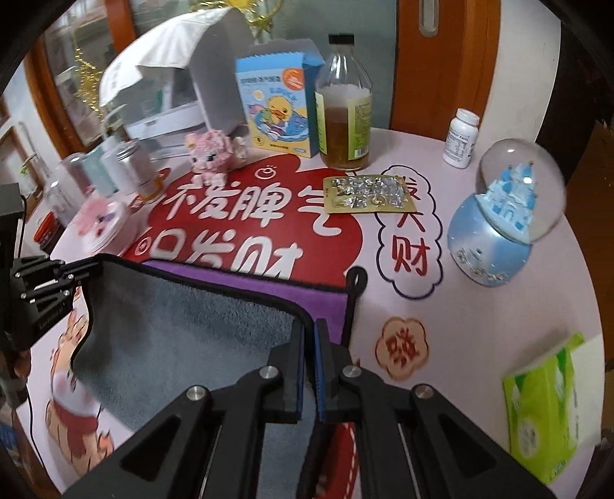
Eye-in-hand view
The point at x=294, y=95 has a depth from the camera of 26.4cm.
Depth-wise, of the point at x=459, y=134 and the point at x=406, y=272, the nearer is the point at x=406, y=272.
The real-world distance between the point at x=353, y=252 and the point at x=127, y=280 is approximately 24.6cm.
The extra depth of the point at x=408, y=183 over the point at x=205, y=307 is 13.5cm.
